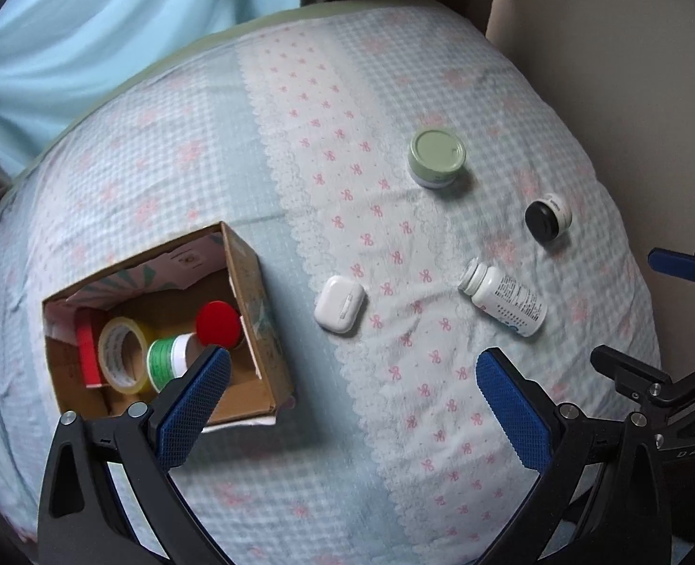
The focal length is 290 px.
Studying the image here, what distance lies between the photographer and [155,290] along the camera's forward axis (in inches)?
11.93

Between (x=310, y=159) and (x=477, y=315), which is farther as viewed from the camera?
(x=310, y=159)

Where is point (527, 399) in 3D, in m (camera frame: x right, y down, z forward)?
(0.056, 0.037, 0.073)

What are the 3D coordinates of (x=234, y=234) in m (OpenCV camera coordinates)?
(-0.104, -0.043, 0.253)

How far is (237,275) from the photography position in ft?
0.74

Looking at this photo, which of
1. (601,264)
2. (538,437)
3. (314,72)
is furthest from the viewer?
(314,72)

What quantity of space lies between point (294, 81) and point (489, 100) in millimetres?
307

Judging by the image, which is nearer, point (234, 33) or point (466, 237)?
point (466, 237)

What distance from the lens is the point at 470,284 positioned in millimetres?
285

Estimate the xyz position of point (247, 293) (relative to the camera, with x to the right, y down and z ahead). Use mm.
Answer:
(-84, 10, 235)

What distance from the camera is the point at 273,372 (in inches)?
8.98

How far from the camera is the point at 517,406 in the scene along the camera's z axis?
0.08 meters

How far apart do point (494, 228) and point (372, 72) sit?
0.972ft

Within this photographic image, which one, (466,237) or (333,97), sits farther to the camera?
(333,97)

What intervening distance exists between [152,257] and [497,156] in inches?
16.98

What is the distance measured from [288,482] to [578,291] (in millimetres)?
432

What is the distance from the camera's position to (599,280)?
0.983 ft

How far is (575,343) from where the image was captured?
11.21 inches

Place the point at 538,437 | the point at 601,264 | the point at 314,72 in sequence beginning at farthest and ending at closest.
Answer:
the point at 314,72 → the point at 601,264 → the point at 538,437

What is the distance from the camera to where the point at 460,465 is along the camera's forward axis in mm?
267

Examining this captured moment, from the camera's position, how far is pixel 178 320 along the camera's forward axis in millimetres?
307

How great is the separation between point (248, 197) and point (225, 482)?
13.93 inches

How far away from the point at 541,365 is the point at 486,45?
58.9 cm
